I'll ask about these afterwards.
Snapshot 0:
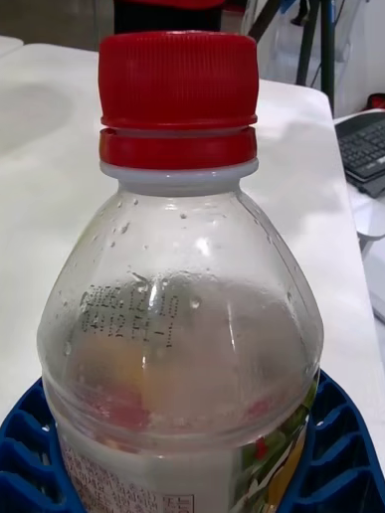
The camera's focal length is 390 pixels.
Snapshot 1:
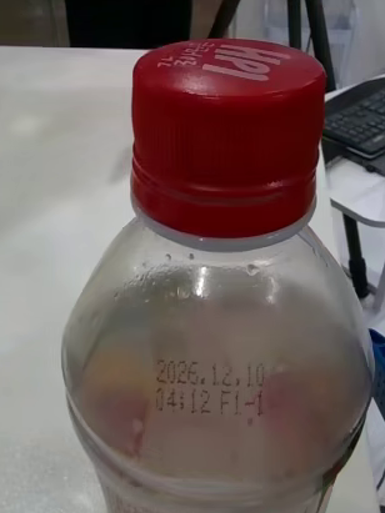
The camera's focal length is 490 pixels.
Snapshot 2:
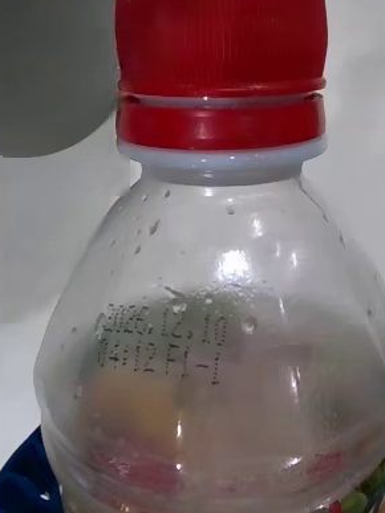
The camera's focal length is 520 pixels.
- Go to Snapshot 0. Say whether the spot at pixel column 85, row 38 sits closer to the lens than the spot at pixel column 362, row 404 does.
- No
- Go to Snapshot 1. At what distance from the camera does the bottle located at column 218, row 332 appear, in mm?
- Around 82 mm.
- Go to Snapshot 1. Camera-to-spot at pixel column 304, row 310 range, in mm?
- Roughly 87 mm.
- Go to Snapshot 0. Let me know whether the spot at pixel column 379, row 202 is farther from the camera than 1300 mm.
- No
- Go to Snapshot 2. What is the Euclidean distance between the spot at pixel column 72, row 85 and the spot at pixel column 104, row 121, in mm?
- Close to 95 mm.
